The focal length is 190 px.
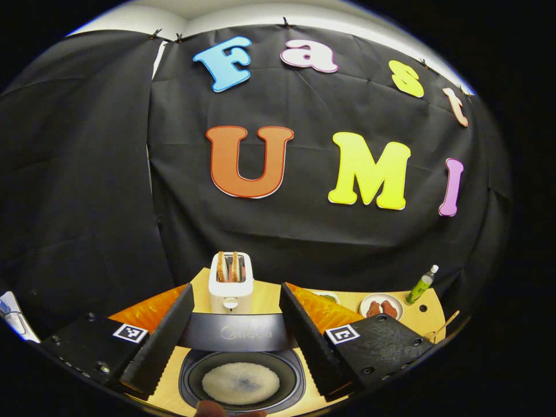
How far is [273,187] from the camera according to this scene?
2.095ft

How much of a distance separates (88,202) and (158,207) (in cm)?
31.5

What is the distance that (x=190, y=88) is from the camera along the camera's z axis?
1.751 ft

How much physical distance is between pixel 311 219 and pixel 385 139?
1.476 feet

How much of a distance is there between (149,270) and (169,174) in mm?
510

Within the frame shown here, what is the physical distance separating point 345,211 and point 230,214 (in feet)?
1.388

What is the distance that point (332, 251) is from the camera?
0.684 m

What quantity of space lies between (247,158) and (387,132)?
0.545 meters

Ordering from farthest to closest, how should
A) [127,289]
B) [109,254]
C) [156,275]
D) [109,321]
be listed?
[156,275] > [127,289] > [109,254] > [109,321]

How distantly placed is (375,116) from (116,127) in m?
0.942

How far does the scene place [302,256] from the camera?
695 millimetres

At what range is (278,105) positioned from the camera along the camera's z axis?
1.827 ft

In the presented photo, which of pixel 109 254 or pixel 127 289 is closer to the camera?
pixel 109 254

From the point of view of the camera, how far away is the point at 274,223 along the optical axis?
66.8 cm

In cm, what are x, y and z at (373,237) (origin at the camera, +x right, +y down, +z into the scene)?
(38.7, 12.5, 66.5)

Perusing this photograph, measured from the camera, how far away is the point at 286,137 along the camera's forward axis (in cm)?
58.9

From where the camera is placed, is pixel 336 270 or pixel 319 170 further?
pixel 336 270

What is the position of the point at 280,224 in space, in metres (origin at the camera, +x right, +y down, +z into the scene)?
(0.008, 0.065, 0.668)

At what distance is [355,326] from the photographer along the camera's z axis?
0.231ft

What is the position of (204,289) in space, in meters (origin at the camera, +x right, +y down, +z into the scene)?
(-0.236, 0.313, 0.533)

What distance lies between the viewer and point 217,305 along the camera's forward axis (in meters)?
0.376

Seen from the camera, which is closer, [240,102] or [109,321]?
[109,321]

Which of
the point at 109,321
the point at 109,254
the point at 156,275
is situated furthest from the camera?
the point at 156,275
